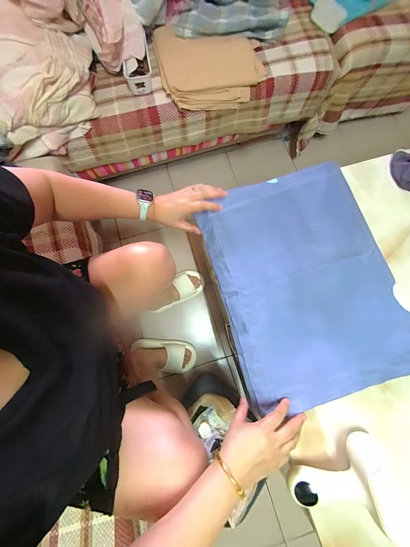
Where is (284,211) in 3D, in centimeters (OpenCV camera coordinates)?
(18.7, -15.4, 51.7)

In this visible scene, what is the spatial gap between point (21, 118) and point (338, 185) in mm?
823

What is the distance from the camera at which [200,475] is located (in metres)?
0.37

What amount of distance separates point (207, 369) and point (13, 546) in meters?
0.73

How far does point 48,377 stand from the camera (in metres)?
0.24

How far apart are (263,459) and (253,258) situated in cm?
36.0

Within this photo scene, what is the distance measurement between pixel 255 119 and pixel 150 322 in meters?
0.87

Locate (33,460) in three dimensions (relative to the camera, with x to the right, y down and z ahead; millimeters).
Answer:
(-161, 172, 203)

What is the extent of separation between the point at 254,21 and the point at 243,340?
3.092 feet

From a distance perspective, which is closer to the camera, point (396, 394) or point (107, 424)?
point (107, 424)

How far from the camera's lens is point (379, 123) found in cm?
108.9

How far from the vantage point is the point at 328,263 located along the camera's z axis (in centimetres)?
48.9

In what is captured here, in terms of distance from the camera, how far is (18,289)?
22.5 cm

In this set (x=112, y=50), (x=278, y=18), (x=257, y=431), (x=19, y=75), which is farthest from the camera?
(x=278, y=18)

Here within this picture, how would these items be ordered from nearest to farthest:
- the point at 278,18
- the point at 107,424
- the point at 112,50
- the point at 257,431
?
the point at 107,424 < the point at 257,431 < the point at 112,50 < the point at 278,18

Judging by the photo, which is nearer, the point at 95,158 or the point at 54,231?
the point at 54,231

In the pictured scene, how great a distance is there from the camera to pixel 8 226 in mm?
228

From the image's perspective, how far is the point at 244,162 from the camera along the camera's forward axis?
1.10 meters

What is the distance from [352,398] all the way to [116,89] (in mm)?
1056

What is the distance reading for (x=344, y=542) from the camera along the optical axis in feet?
1.48

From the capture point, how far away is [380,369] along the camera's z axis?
468mm

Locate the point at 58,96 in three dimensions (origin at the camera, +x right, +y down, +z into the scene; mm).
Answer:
(-395, -476, 510)

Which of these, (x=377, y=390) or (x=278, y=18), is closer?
(x=377, y=390)
